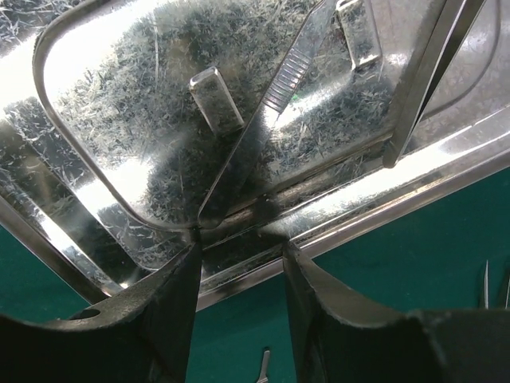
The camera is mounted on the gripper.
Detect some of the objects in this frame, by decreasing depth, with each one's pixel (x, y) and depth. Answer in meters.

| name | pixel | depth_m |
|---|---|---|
| silver metal tray | [109, 158] | 0.123 |
| metal scalpel handle | [296, 62] | 0.118 |
| metal tweezers | [457, 17] | 0.117 |

